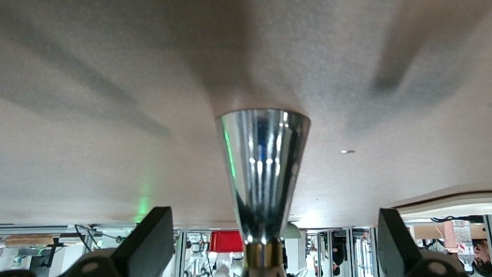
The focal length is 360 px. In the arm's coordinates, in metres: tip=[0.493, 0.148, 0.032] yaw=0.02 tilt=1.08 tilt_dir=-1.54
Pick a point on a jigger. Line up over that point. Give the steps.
Jigger: at (262, 140)
Spot straight below the gripper: (273, 138)
Gap right in the image: about -0.001 m
Gap up in the image: about 0.039 m
Image right, in the arm's axes = (cos(yaw), sin(yaw)) = (cos(0.02), sin(0.02)) = (1.000, 0.020)
Image up, in the arm's axes = (-sin(yaw), cos(yaw)) = (-0.020, 1.000)
Move = gap right * image right + gap up * image up = -0.001 * (1.000, 0.020) + 0.039 * (-0.020, 1.000) = (-0.002, 0.039) m
Target = tip + move = (0.493, 0.148) + (-0.002, 0.039) = (0.491, 0.187) m
Distance to move = sqrt((-0.002)^2 + 0.039^2) = 0.039 m
Lined up before moving (within 0.02 m)? 0.039 >= 0.02, so no
